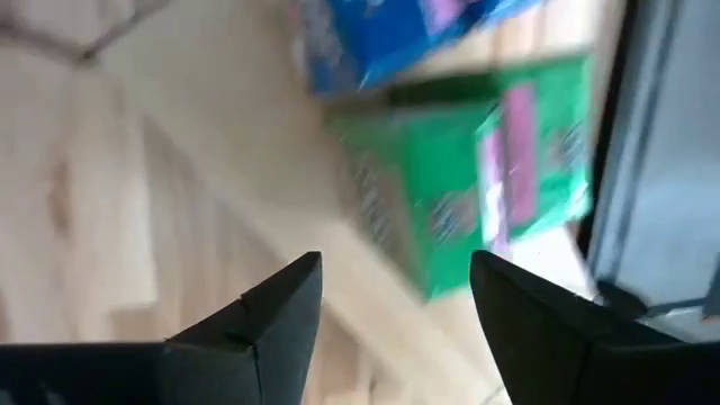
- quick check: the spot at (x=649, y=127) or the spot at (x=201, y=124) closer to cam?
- The spot at (x=201, y=124).
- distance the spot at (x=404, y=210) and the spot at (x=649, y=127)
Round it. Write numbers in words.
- Thirty-seven centimetres.
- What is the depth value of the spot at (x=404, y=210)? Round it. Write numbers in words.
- Fifteen centimetres.
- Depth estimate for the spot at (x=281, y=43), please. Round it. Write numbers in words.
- Twenty-two centimetres.
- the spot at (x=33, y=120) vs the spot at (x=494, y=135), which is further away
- The spot at (x=33, y=120).
